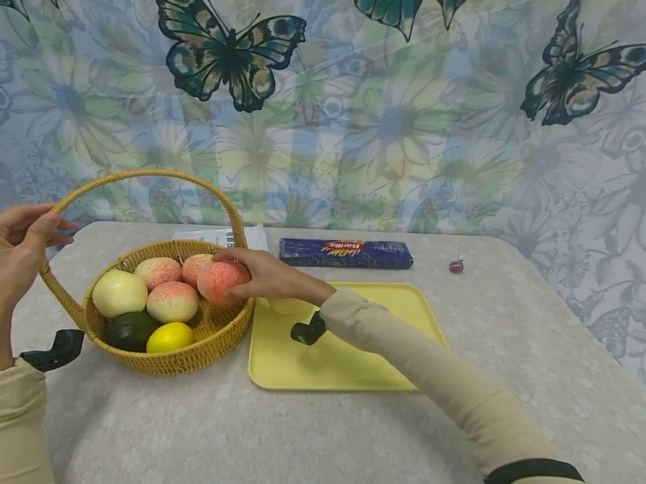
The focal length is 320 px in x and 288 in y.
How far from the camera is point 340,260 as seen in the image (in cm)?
65.7

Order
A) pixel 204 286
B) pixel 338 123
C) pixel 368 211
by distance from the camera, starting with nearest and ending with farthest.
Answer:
pixel 204 286 < pixel 338 123 < pixel 368 211

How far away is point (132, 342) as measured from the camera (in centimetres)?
40.2

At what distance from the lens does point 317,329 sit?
1.359 ft

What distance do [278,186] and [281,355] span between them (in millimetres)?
398

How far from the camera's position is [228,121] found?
1.925 feet

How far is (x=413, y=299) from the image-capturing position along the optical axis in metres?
0.592

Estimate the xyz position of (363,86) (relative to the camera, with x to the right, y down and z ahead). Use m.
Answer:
(0.067, -0.295, 0.554)

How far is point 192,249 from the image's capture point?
56.9cm

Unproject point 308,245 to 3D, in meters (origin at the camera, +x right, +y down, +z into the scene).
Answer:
(-0.032, 0.008, 0.669)

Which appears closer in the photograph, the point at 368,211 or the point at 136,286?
the point at 136,286

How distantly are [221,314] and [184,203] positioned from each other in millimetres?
330

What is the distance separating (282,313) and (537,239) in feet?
2.007

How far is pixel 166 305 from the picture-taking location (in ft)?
1.485

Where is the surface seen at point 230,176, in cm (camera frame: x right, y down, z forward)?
(-19.8, -15.7, 67.1)

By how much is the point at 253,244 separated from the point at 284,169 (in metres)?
0.191

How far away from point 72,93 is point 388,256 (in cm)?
67.7

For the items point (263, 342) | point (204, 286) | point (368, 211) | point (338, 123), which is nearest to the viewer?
point (204, 286)

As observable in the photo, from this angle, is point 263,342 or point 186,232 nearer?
point 263,342

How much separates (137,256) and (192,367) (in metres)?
0.235

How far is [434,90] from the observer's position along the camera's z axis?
0.587m

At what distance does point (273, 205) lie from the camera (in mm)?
734

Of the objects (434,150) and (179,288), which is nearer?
(179,288)
